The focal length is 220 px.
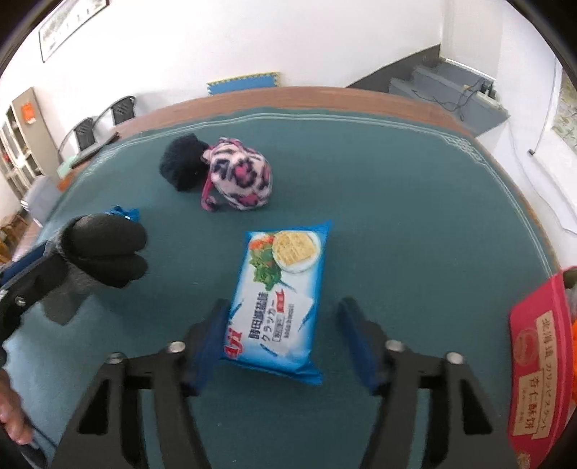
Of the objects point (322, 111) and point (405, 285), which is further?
point (322, 111)

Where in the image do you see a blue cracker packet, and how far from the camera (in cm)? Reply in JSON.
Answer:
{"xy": [285, 289], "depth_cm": 10.9}

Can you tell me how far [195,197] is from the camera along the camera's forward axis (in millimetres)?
192

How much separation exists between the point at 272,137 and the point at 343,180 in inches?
4.62

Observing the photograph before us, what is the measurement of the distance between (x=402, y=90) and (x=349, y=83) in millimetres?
445

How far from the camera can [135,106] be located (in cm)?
141.0

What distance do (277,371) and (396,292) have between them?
0.09 meters

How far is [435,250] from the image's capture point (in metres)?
0.14

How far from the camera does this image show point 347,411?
8.8cm

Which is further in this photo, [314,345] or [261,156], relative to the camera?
[261,156]

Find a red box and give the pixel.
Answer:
(541, 361)

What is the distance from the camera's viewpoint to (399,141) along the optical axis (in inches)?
9.39

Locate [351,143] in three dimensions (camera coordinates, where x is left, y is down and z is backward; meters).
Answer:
(-0.080, -0.122, -0.234)

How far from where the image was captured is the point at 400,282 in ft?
0.43

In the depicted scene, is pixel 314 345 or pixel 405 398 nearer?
pixel 405 398

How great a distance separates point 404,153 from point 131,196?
32.6 cm

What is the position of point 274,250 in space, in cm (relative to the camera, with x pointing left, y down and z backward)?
(0.5, 0.2, -12.1)

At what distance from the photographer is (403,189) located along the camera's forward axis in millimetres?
182

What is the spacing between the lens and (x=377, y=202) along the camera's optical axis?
0.17m
